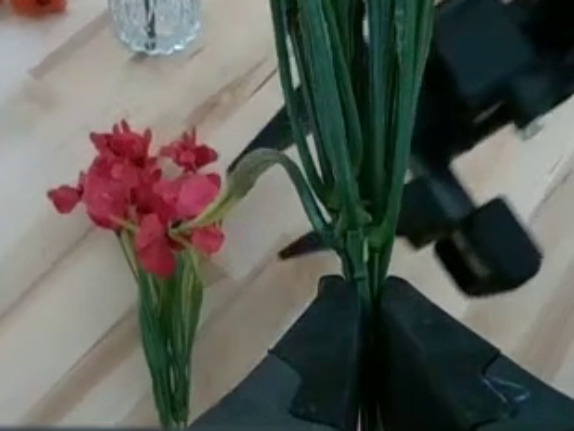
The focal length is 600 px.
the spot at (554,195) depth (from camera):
0.466 m
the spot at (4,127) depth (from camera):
0.425 m
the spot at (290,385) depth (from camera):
0.067 m
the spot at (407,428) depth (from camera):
0.080 m
